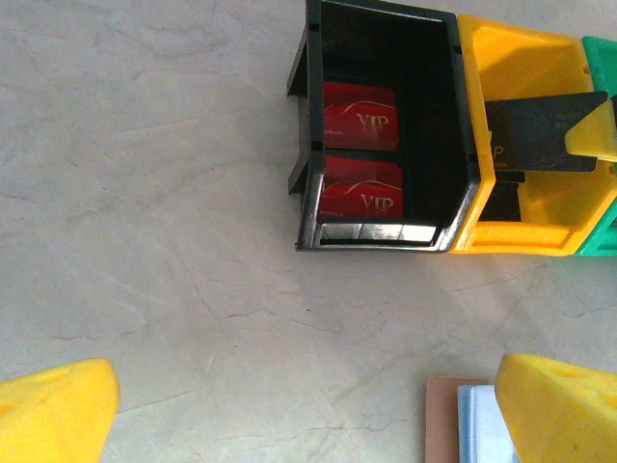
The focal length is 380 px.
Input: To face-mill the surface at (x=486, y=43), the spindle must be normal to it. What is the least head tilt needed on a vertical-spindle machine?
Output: 85 degrees
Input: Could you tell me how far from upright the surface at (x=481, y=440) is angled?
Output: 72 degrees
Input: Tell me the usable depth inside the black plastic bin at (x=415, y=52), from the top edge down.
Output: 75 millimeters
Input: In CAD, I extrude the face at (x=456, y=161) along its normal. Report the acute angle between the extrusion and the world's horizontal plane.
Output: 0 degrees
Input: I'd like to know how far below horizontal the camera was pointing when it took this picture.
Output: 70 degrees
